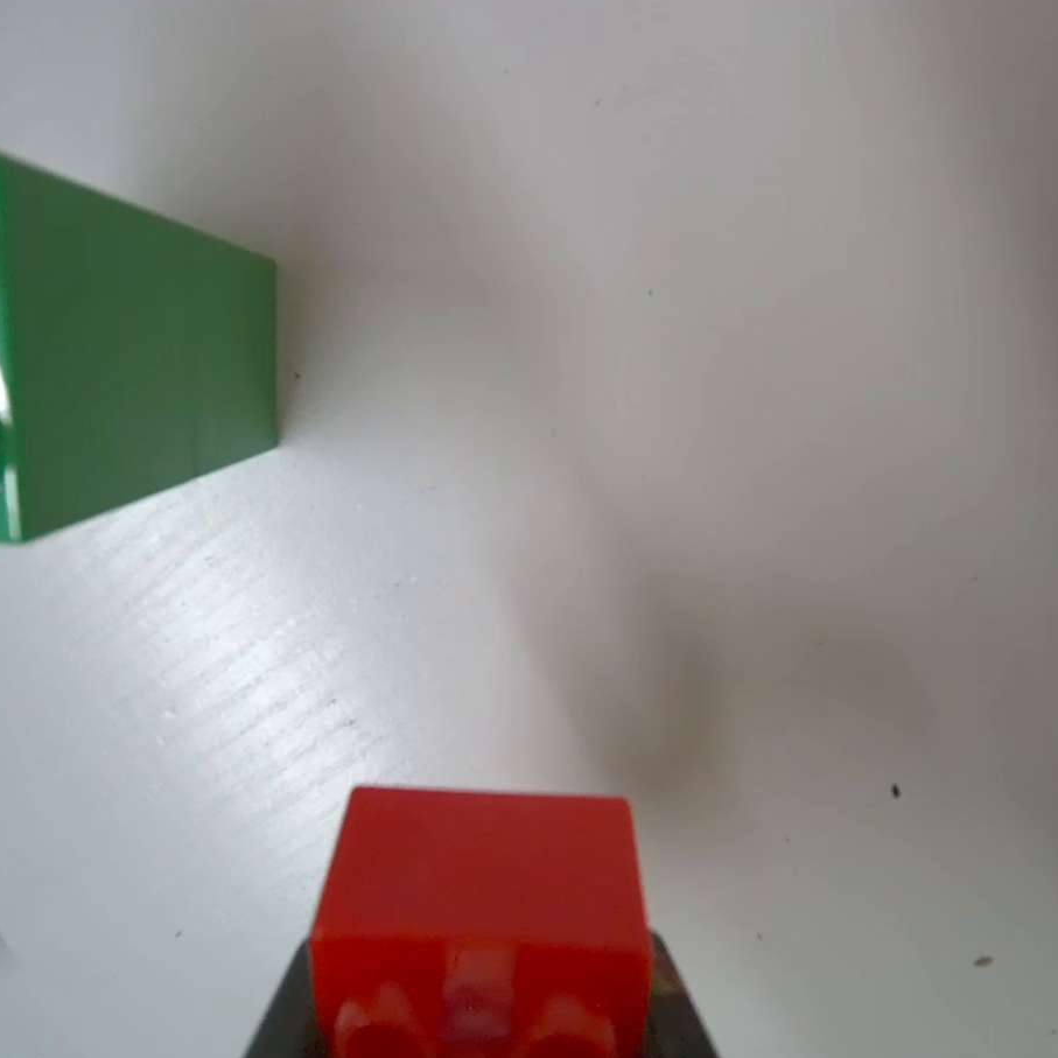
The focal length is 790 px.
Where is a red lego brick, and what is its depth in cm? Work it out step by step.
Pixel: (482, 925)
Edges: (319, 1023), (643, 1023)
Size in the image = 643 - 319 = 324 px
Actual size ≈ 3.2 cm
Depth = focal length × actual size / size in the image = 790 × 3.2 / 324 = 7.8 cm
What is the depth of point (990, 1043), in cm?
16.9
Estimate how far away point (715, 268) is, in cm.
13.6
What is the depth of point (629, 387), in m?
0.140
